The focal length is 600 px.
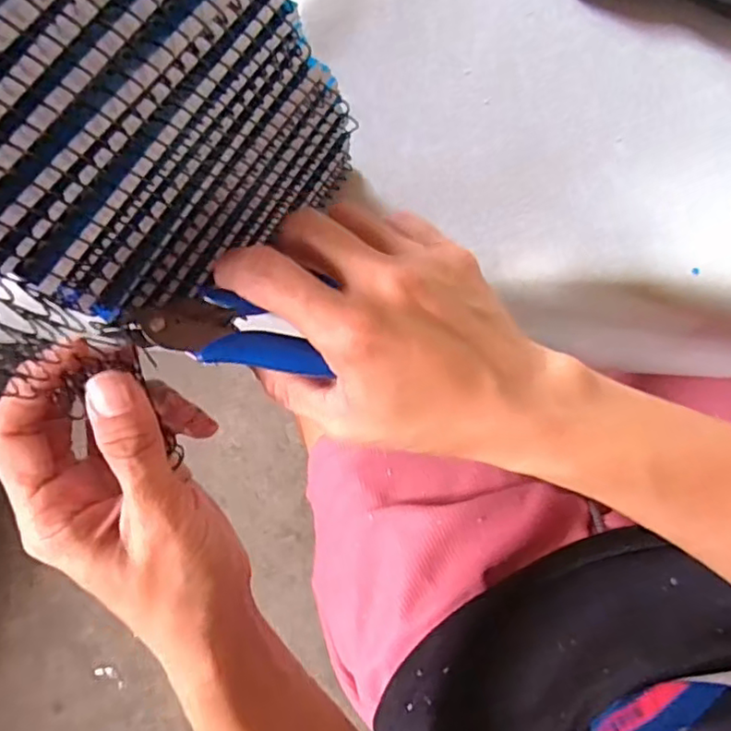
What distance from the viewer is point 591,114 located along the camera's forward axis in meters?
0.312

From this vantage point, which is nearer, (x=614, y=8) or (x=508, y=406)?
(x=508, y=406)

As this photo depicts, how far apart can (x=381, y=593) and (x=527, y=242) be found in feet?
0.840

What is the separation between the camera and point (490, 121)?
0.315 metres

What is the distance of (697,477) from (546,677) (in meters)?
0.167

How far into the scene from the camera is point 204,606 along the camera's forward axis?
0.759ft

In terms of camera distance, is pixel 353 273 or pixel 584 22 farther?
pixel 584 22

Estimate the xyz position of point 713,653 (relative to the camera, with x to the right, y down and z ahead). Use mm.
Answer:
(166, 137, 283)

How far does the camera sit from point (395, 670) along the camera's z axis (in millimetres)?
409

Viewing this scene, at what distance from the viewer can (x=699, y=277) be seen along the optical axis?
290 millimetres

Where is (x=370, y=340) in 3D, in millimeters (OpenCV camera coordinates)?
(2, -9, 198)

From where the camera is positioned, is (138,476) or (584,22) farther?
(584,22)

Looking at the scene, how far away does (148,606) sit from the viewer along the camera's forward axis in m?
0.226

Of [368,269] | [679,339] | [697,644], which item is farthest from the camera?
[679,339]

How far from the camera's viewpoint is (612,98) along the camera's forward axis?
0.312m

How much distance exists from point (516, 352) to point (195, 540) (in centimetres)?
13.5

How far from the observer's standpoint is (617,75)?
312mm

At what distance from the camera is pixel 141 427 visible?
0.711 ft

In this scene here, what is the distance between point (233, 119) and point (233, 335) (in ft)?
0.257

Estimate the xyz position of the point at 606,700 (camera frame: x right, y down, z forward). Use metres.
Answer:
(0.117, 0.161, 0.292)

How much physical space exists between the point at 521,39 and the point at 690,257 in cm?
15.3

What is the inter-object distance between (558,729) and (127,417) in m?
0.251

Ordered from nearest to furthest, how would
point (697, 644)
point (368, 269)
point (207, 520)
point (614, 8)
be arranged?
1. point (368, 269)
2. point (207, 520)
3. point (697, 644)
4. point (614, 8)
